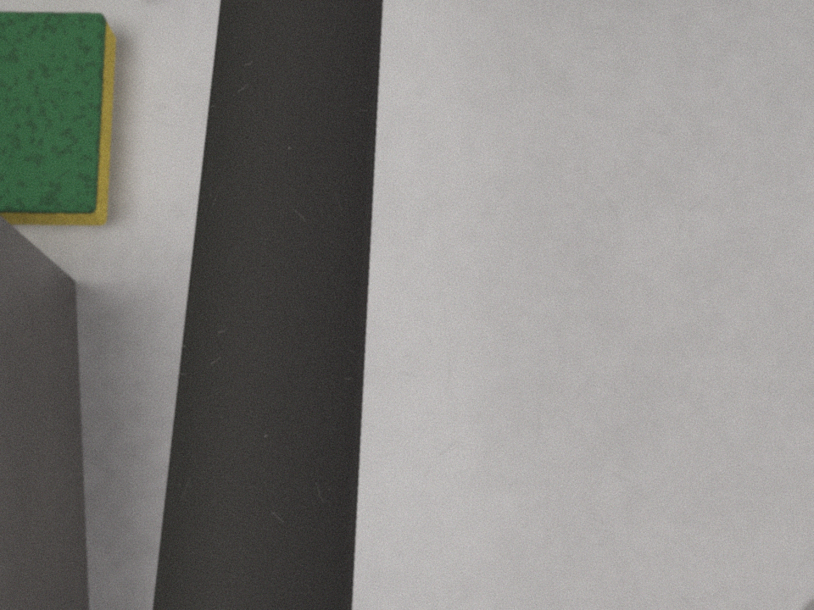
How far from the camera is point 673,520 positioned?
0.704m

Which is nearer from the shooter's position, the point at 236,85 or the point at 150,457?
the point at 236,85

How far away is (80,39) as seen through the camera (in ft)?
2.348

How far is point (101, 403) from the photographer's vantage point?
2.340ft

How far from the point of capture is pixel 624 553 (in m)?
0.701

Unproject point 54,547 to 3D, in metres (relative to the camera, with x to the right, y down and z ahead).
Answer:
(-0.162, 0.112, 0.634)

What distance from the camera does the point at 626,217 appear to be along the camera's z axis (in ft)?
2.406

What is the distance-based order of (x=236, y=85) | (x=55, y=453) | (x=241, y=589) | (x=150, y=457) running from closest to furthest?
(x=241, y=589), (x=236, y=85), (x=55, y=453), (x=150, y=457)

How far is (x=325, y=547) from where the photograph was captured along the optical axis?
11.75 inches

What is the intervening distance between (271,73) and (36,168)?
394 millimetres

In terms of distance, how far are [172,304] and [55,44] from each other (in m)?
0.147

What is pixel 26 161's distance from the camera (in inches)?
27.69

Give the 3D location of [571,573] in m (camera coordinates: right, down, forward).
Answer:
(0.083, 0.136, 0.699)

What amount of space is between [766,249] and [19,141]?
0.393 metres

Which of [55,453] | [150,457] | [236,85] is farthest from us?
[150,457]

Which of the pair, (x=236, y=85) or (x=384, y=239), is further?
(x=384, y=239)

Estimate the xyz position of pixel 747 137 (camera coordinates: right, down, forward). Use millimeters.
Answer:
(183, -90, 742)

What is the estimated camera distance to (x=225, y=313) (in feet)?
1.037

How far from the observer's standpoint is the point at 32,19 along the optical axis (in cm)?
71.7

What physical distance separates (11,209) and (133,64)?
108 mm

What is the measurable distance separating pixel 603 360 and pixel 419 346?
9.6cm

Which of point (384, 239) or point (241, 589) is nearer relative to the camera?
point (241, 589)

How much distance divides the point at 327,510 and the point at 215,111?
0.109m
